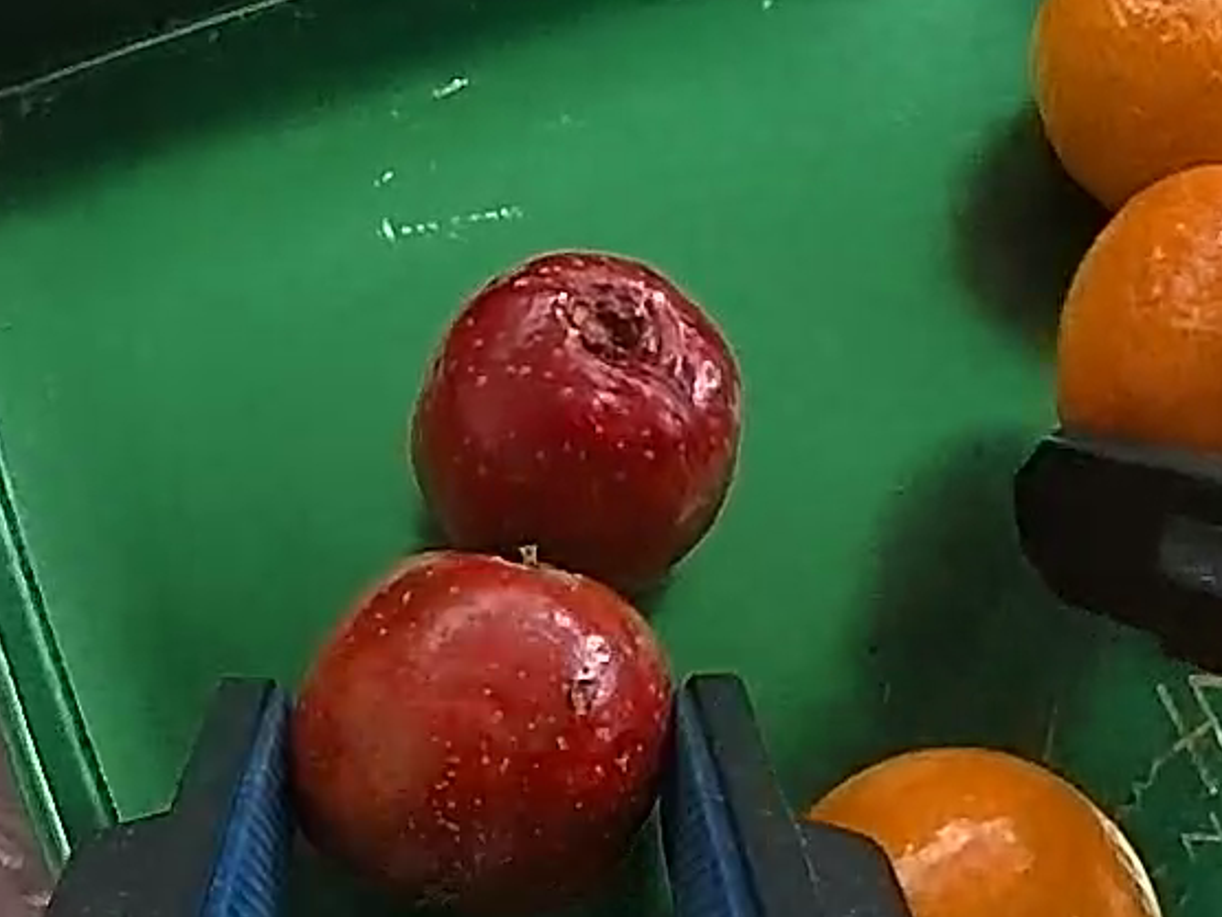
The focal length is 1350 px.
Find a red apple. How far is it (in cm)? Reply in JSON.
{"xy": [478, 735], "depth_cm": 10.5}
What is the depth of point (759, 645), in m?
0.148
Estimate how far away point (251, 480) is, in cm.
15.4
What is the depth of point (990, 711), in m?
0.145
